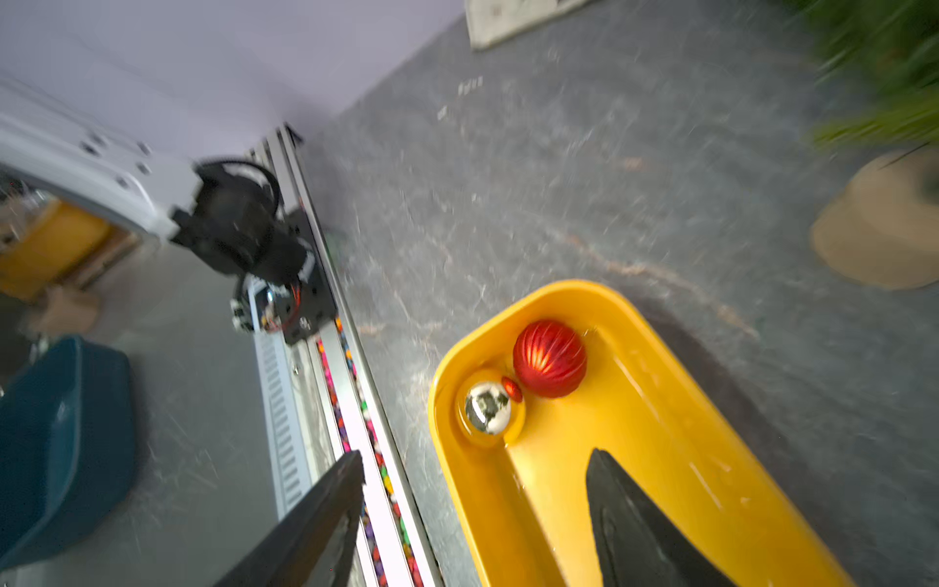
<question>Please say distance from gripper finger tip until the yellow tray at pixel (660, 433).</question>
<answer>approx. 214 millimeters</answer>
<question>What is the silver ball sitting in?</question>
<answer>The yellow tray</answer>
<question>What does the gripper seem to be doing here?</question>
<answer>Picking or placing baubles</answer>
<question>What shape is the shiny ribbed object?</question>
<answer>Round, like a ball</answer>
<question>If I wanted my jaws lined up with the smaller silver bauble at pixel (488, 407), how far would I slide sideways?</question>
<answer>right by 11 millimeters</answer>
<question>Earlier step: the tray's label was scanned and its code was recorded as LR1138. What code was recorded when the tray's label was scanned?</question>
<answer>The recorded code was LR1138.</answer>
